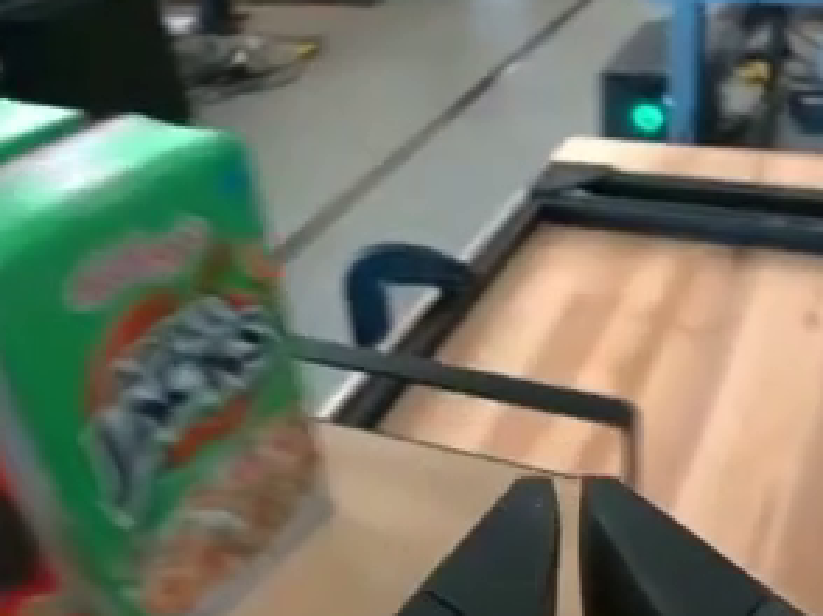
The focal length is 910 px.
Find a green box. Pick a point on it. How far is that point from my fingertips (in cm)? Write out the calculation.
Where the fingertips would meet: pixel (577, 522), depth ~ 11.0 cm
Green box: pixel (85, 267), depth ~ 19.0 cm
Ahead = object depth - fingertip depth = 19.0 - 11.0 = 8.0 cm
Right of the fingertips ~ -9.6 cm
Down from the fingertips ~ -3.9 cm
Total distance = sqrt(ahead**2 + right**2 + down**2) = sqrt(8.0**2 + (-9.6)**2 + (-3.9)**2) = 13.1 cm
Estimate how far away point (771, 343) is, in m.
0.594
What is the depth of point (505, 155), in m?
3.253
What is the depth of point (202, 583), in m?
0.242
